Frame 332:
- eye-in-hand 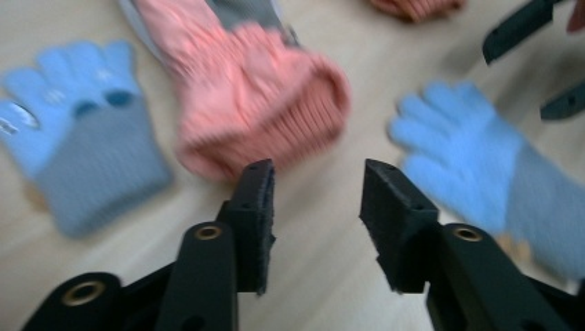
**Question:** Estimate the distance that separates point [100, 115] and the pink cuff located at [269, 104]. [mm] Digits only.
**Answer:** 100

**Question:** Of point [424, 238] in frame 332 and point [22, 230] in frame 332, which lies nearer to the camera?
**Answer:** point [424, 238] in frame 332

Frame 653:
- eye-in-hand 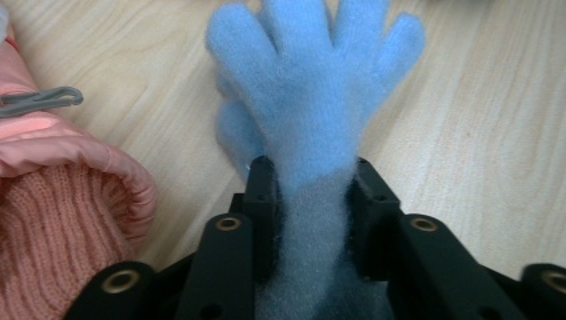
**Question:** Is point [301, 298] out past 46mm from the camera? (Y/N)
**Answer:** Y

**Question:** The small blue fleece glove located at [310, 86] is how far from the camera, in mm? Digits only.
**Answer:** 89

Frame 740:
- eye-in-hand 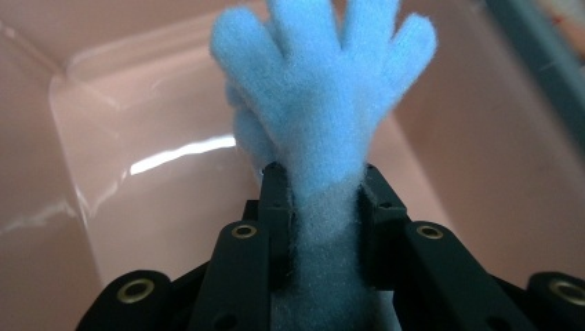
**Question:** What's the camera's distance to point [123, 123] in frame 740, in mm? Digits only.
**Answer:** 173

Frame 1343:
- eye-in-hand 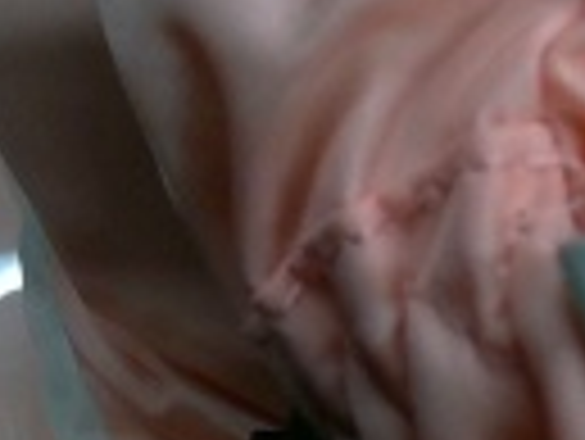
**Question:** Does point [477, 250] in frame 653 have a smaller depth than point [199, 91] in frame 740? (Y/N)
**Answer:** Y

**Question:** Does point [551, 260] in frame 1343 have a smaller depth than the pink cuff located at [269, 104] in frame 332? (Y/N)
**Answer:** Y

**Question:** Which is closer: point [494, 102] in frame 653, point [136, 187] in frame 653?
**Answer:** point [136, 187] in frame 653

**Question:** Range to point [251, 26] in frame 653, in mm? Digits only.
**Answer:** 89

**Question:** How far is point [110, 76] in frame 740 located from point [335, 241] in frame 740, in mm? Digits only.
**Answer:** 173

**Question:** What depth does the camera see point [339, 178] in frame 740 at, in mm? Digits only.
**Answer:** 82

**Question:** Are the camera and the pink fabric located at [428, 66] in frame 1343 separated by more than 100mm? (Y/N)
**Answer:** N

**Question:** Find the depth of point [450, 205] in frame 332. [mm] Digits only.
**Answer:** 167

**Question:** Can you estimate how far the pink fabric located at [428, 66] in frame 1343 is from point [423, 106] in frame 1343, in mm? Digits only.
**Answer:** 3

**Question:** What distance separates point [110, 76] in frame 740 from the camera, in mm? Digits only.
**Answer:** 178

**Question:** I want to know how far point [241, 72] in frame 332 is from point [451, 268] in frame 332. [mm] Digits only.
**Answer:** 125

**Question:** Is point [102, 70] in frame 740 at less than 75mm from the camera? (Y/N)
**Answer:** N

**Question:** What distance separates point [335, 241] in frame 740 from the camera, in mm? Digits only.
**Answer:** 78

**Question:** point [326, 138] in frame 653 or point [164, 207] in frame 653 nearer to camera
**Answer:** point [326, 138] in frame 653

